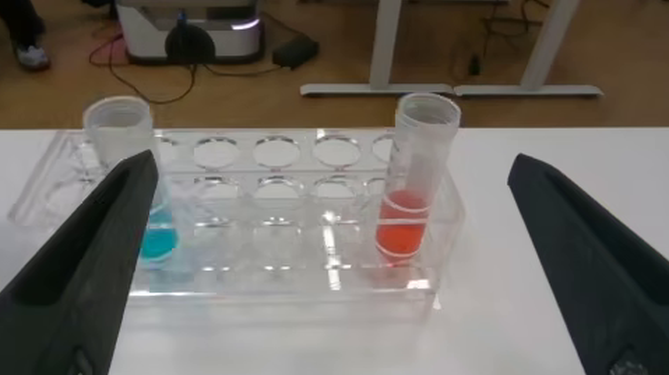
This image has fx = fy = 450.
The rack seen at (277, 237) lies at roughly 11.8 inches from the camera.
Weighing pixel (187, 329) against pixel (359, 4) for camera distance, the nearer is pixel (187, 329).
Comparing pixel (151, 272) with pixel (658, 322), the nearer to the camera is pixel (658, 322).
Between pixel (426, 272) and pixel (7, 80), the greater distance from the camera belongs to pixel (7, 80).
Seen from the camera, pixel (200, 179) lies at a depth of 10.3 inches.
